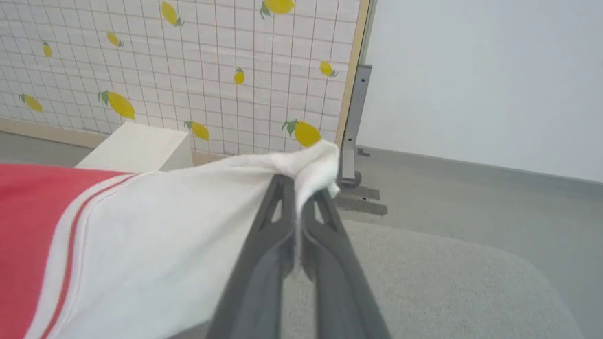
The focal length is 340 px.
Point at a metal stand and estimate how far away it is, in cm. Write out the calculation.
Pixel: (351, 177)
Edge pixels: (349, 187), (360, 65)
Size in the image = √((360 − 349)² + (187 − 65)²) = 122 px
Physical size ≈ 34.3 cm
Depth = focal length × physical size / size in the image = 340 × 34.3 / 122 = 95.6 cm
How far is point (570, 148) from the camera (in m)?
0.949
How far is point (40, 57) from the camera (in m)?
0.929
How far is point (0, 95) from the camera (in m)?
1.052
